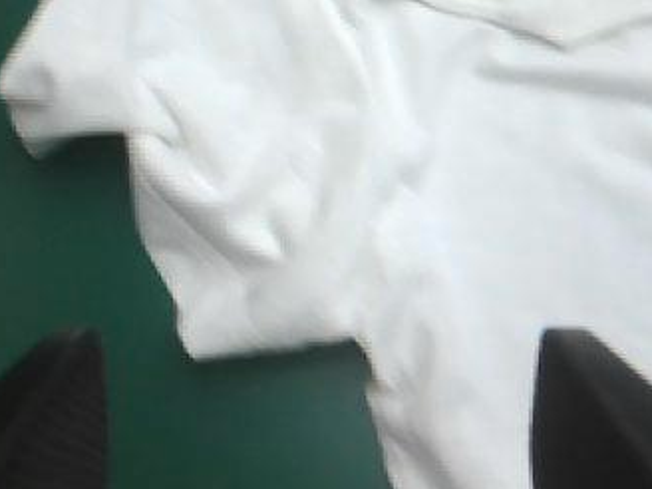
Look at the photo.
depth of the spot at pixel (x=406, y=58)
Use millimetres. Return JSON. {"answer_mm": 365}
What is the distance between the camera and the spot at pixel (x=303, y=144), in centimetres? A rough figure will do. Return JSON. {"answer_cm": 36}
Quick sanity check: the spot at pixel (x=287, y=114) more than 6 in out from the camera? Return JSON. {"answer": true}
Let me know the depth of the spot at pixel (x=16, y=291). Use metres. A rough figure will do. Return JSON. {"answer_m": 0.35}
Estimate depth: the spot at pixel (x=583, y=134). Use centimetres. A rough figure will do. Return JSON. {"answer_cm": 35}
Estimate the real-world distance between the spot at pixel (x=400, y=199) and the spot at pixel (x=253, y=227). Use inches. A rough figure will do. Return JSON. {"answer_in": 2}
